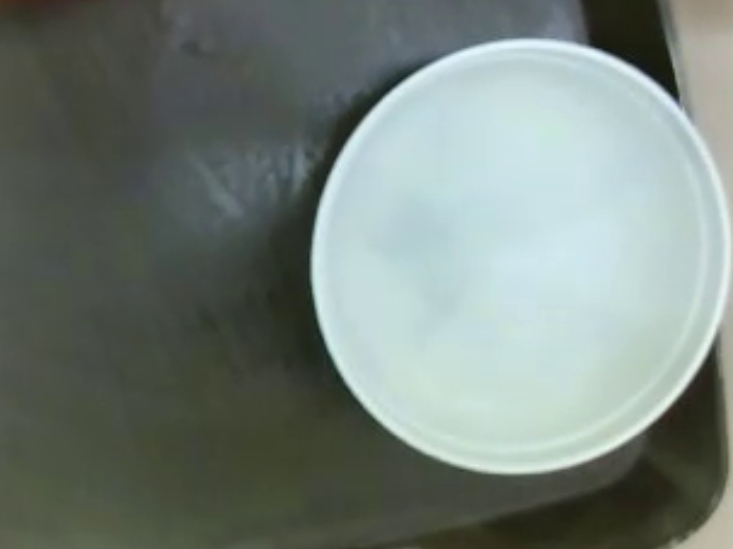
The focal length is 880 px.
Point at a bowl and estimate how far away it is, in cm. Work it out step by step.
Location: (521, 252)
Edge pixels: (521, 39), (521, 475)
Size in the image = 475 - 39 = 436 px
True size ≈ 11.5 cm
Distance = focal length · true size / size in the image = 880 · 11.5 / 436 = 23.2 cm
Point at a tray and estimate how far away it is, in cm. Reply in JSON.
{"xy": [90, 308], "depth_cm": 26.4}
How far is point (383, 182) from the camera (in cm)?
23.5
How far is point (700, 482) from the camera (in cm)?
26.4
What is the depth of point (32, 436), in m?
0.272
